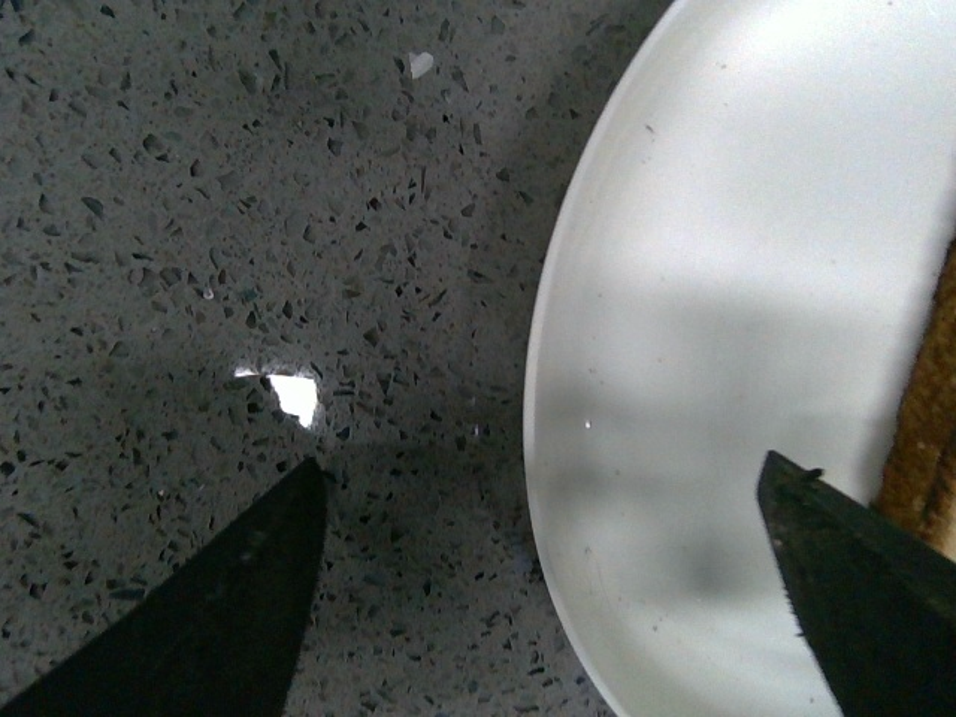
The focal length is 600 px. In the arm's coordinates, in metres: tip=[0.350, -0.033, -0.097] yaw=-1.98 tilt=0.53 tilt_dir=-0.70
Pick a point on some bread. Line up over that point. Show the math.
Bread: at (917, 492)
Where the gripper would land: (537, 475)
Gap right in the picture ≈ 0.074 m
Gap up in the picture ≈ -0.004 m
Picture right, in the arm's axes = (cos(yaw), sin(yaw)) = (cos(-1.98), sin(-1.98)) = (-0.398, -0.917)
Picture up, in the arm's axes = (-sin(yaw), cos(yaw)) = (0.917, -0.398)
Move = gap right × picture right + gap up × picture up = 0.074 × (-0.398, -0.917) + (-0.004) × (0.917, -0.398) = (-0.033, -0.066) m
Target = tip + move = (0.350, -0.033) + (-0.033, -0.066) = (0.317, -0.099) m
Length of the move = √((-0.033)² + (-0.066)²) = 0.074 m
Already lined up (within 0.02 m)? 0.074 ≥ 0.02, so no
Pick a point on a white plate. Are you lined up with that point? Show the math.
White plate: at (752, 235)
Where the gripper would land: (537, 475)
Gap right in the picture ≈ 0.039 m
Gap up in the picture ≈ 0.043 m
Picture right, in the arm's axes = (cos(yaw), sin(yaw)) = (cos(-1.98), sin(-1.98)) = (-0.398, -0.917)
Picture up, in the arm's axes = (-sin(yaw), cos(yaw)) = (0.917, -0.398)
Move = gap right × picture right + gap up × picture up = 0.039 × (-0.398, -0.917) + 0.043 × (0.917, -0.398) = (0.024, -0.053) m
Target = tip + move = (0.350, -0.033) + (0.024, -0.053) = (0.374, -0.086) m
Length of the move = √(0.024² + (-0.053)²) = 0.058 m
Lined up (within 0.02 m)? 0.058 ≥ 0.02, so no
